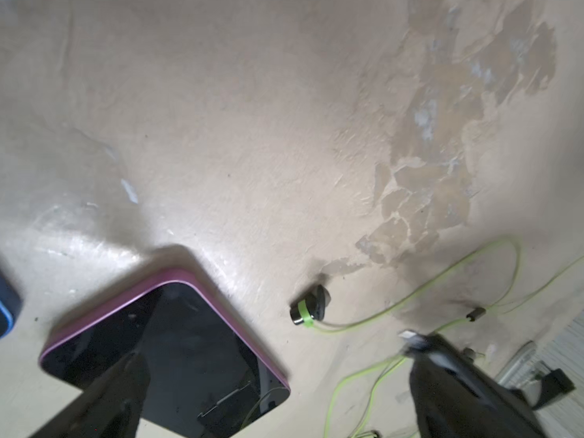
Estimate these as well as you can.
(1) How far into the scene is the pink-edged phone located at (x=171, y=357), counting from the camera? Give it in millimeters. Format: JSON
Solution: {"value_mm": 135}
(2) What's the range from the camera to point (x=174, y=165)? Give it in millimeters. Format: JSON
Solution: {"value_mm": 98}
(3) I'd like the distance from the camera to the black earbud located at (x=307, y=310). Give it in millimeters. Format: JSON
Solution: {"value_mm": 157}
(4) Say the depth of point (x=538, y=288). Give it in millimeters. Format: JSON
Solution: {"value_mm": 317}
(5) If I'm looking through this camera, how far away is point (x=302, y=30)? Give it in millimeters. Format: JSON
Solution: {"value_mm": 94}
